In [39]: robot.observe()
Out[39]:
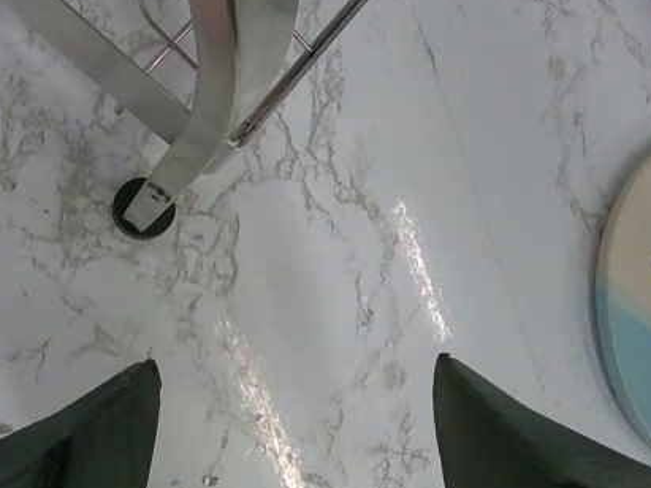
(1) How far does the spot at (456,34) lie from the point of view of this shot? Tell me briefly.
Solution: That's 0.323 m.
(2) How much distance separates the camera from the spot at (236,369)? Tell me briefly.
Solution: 0.251 m from the camera.
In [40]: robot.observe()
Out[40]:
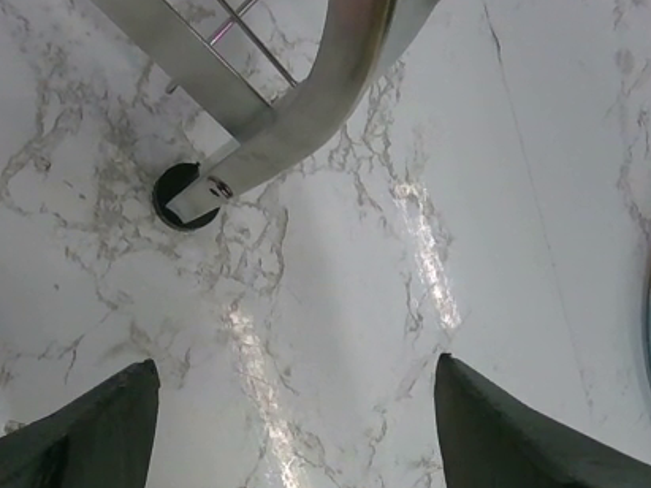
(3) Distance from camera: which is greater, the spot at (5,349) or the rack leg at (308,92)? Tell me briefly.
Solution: The spot at (5,349) sits farther back.
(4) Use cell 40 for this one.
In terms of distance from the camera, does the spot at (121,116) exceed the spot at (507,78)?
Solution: nope
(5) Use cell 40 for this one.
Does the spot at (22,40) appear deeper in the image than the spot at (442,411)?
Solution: yep
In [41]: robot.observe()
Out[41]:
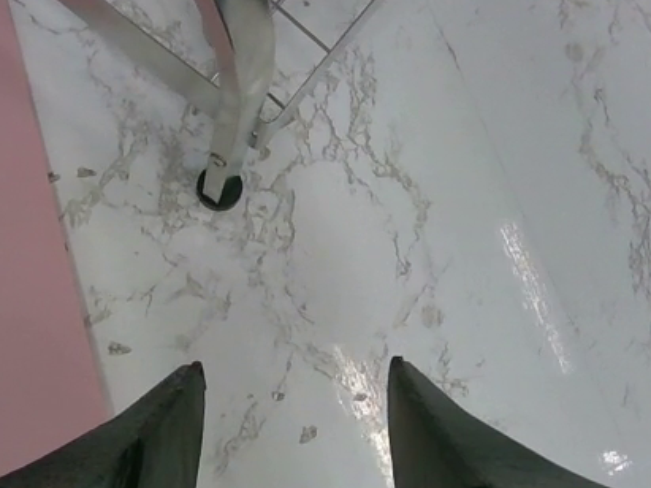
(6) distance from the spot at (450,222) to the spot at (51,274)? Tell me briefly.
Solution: 0.213 m or so.
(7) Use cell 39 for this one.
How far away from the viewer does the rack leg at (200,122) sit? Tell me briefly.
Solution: Somewhere near 0.130 m.
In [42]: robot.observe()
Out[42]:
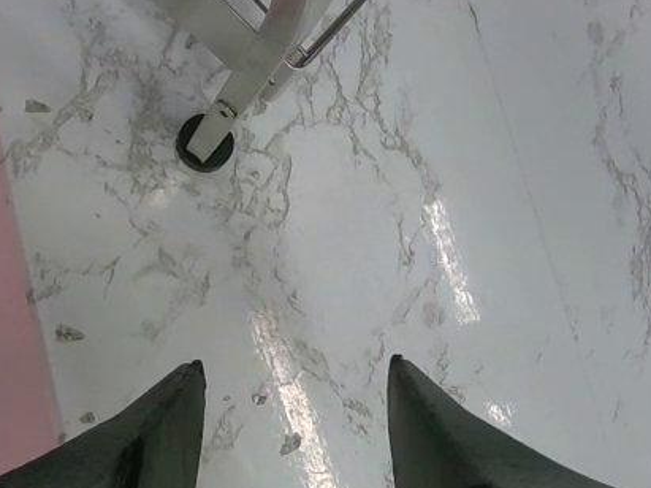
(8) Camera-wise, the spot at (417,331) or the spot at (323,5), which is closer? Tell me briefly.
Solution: I'd say the spot at (323,5).
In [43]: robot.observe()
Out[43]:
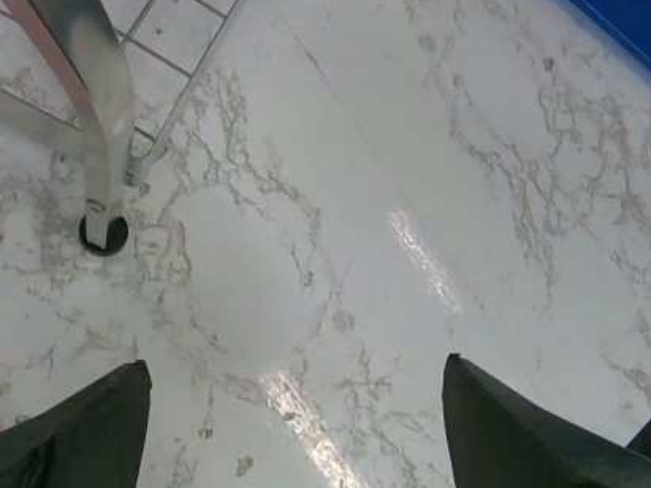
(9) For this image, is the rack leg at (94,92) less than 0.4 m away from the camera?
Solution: yep
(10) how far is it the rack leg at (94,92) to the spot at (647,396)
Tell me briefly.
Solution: They're about 0.381 m apart.
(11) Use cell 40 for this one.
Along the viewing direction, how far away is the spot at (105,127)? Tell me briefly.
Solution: 0.214 m, roughly.
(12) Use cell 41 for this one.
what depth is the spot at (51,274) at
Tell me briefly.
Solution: It's 0.292 m away.
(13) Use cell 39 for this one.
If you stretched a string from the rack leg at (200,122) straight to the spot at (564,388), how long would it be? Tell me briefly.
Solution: approx 0.268 m
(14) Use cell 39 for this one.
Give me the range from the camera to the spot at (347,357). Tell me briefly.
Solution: The camera is 0.274 m from the spot at (347,357).
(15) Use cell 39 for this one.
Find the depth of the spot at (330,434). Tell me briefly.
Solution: It's 0.265 m away.
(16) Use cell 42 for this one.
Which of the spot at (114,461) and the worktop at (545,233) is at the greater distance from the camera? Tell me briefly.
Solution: The worktop at (545,233) is further away.
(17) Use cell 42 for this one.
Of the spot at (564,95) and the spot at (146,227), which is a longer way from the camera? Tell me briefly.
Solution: The spot at (564,95) lies farther out.
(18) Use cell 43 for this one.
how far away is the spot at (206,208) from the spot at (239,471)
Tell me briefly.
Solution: Approximately 0.136 m.
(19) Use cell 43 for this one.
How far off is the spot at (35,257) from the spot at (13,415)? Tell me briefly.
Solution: It's about 0.075 m.
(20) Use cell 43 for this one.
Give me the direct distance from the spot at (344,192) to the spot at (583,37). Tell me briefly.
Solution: Best guess: 0.237 m.
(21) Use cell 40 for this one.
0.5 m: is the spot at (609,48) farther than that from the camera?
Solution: nope
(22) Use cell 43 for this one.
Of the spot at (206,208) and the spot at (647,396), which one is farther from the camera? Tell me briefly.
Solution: The farther one is the spot at (647,396).
